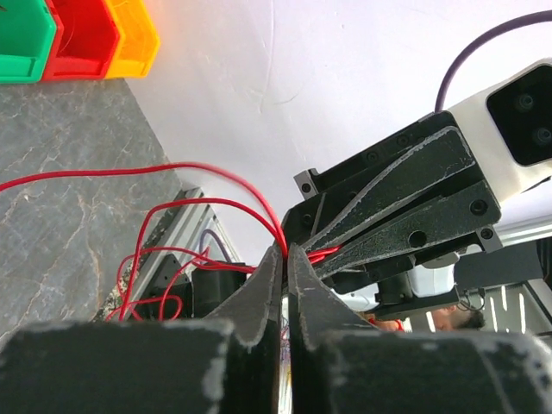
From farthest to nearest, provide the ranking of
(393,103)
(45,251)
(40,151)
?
(393,103), (40,151), (45,251)

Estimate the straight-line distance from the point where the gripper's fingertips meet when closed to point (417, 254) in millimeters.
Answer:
96

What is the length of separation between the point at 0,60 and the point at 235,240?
1.848 feet

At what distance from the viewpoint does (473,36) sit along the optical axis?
0.591 meters

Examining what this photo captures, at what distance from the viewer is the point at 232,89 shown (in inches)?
26.62

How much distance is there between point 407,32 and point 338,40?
0.372 ft

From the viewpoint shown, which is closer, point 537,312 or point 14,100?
point 14,100

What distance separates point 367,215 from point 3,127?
16.07 inches

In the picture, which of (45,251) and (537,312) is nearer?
(45,251)

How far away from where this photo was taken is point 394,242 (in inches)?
6.76

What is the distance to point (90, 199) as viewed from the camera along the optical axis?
0.488m

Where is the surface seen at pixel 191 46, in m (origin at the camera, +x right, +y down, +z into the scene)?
(-0.146, -0.278, 0.644)

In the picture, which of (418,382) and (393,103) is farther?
(393,103)

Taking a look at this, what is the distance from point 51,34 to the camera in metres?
0.392

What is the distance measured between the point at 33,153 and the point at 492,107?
45.1 cm

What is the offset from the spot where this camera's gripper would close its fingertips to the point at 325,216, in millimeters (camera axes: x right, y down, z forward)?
(24, -15, 58)

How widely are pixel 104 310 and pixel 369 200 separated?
0.405m

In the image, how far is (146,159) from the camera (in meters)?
0.634

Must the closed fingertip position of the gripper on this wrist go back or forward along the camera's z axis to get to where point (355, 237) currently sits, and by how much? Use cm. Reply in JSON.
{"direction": "forward", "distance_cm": 2.1}

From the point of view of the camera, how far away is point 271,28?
0.620 metres

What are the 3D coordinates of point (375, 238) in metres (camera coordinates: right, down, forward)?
(0.046, 0.014, 0.169)

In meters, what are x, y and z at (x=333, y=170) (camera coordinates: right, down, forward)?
(0.035, -0.022, 0.222)

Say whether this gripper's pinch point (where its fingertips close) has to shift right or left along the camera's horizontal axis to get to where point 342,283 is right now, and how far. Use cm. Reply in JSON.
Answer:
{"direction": "right", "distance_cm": 3.6}

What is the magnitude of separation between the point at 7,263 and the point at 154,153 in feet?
1.122

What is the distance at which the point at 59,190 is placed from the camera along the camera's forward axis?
44.6 cm

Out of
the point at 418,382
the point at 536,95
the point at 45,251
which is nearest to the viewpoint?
the point at 418,382

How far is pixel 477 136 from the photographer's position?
0.191 metres
